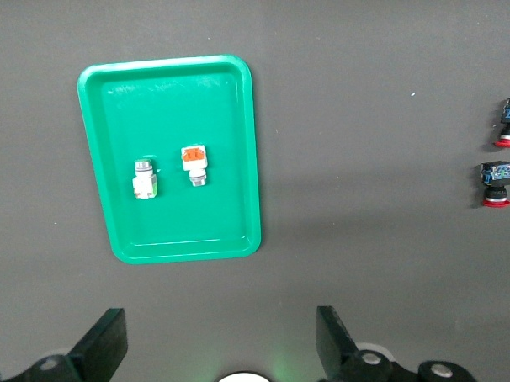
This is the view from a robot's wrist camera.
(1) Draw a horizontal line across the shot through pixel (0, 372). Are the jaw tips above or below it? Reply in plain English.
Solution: In the shot, the jaw tips are above pixel (0, 372).
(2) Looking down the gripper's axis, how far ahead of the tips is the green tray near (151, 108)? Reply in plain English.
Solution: The along-axis distance from the fingertips to the green tray near (151, 108) works out to 37.8 centimeters.
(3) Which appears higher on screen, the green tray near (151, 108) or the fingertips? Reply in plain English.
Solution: The green tray near (151, 108) is higher in the photo.
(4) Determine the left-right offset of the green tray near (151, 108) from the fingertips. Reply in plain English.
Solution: The lateral shift required before the jaws line up with the green tray near (151, 108) is 13.8 centimeters left.
